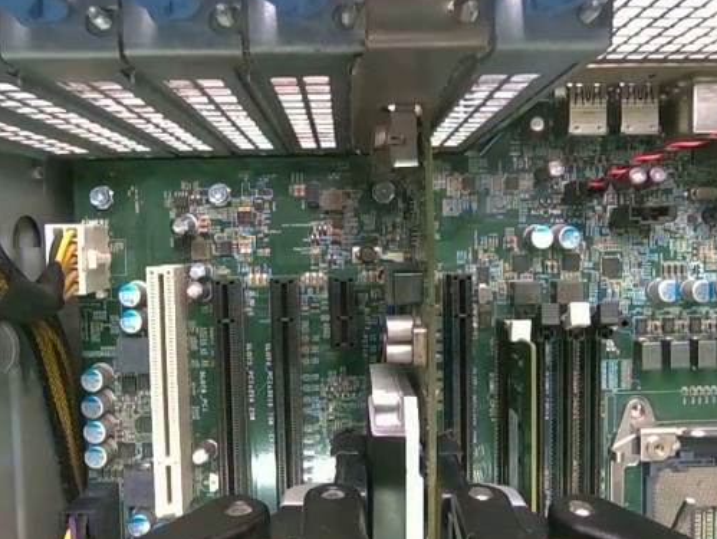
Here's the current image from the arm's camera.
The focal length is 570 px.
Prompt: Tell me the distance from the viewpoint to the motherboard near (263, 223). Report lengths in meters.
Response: Estimated at 0.204 meters.

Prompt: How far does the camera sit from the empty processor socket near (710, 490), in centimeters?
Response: Close to 20.9 centimeters.

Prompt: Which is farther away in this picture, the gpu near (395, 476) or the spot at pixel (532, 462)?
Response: The farther one is the spot at pixel (532, 462).

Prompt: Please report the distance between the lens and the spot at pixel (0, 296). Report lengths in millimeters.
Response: Roughly 138 millimeters.

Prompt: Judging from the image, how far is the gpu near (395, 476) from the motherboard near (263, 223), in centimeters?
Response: It's about 11.0 centimeters.

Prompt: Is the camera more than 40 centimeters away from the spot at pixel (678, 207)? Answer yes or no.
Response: No.

